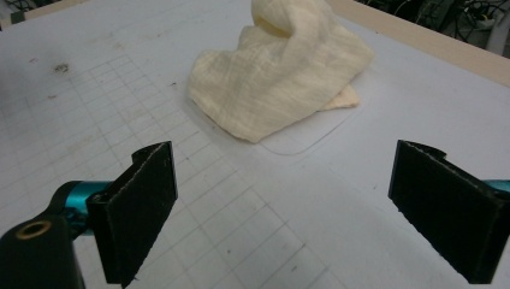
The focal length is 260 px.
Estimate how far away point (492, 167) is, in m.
0.20
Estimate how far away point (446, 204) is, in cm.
7.4
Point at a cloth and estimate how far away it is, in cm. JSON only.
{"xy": [283, 72], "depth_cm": 21.2}
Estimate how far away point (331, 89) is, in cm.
23.7
